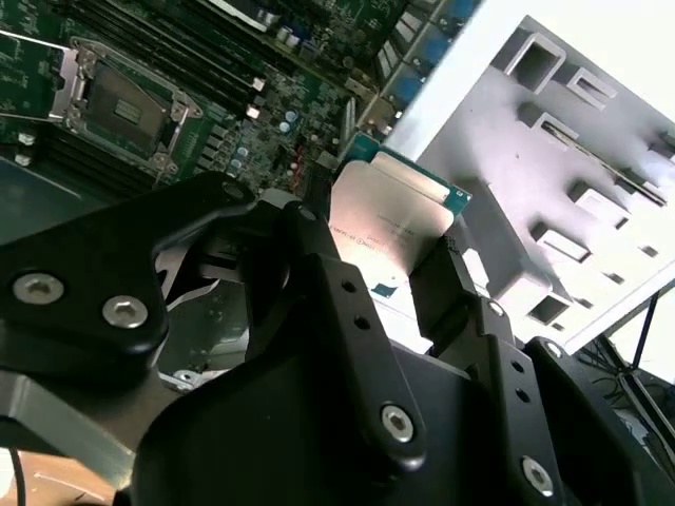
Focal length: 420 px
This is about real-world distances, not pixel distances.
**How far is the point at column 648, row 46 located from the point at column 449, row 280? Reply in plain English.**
The direct distance between the point at column 648, row 46 and the point at column 449, row 280 works out to 29.6 cm.

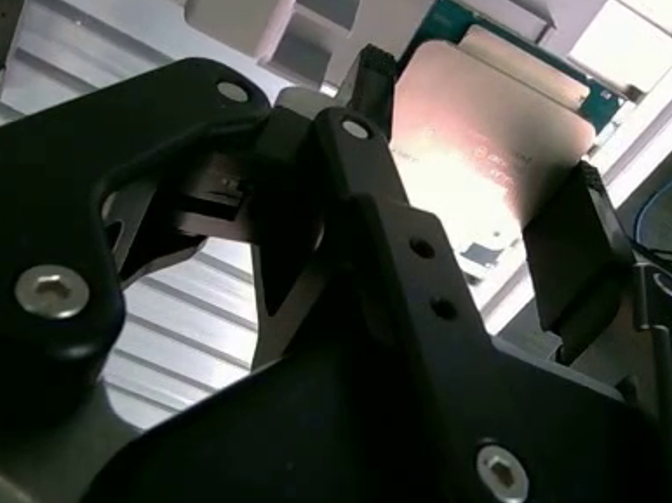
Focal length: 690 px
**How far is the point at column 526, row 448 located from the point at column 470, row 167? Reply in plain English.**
The direct distance between the point at column 526, row 448 and the point at column 470, row 167 works out to 8.7 cm.

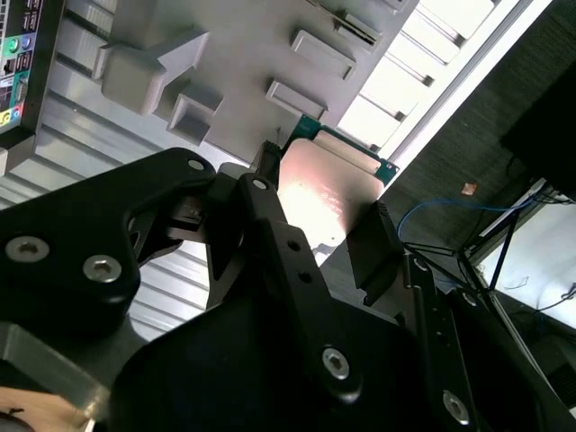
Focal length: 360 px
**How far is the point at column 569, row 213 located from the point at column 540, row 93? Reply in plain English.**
The direct distance between the point at column 569, row 213 and the point at column 540, row 93 works out to 42.2 cm.

